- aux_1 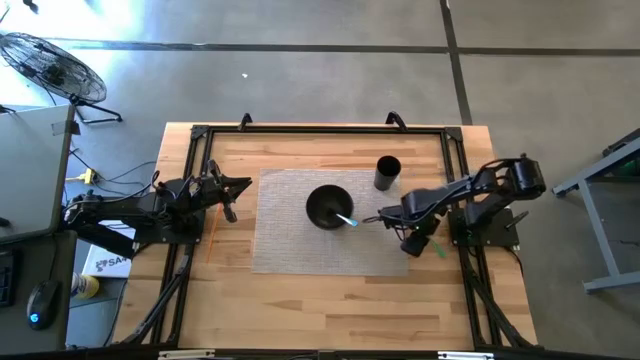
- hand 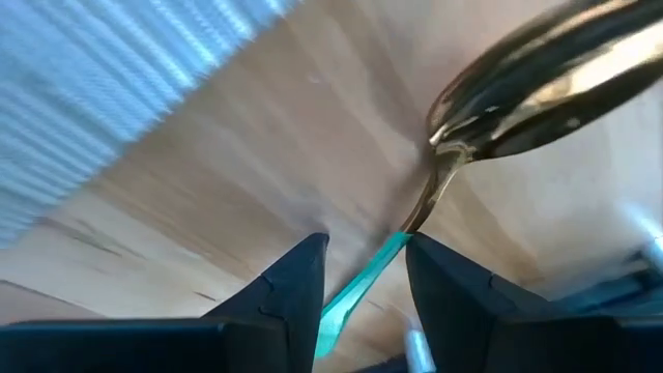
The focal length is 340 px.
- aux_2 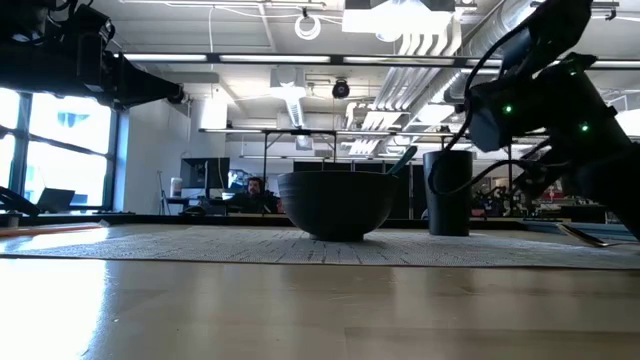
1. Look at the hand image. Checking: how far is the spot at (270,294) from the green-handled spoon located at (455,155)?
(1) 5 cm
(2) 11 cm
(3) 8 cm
(1)
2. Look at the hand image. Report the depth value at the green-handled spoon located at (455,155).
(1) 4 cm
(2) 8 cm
(2)
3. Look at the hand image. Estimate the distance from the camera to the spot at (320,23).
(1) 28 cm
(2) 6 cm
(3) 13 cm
(2)
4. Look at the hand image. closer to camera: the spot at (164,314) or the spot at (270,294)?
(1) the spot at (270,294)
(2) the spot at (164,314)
(1)
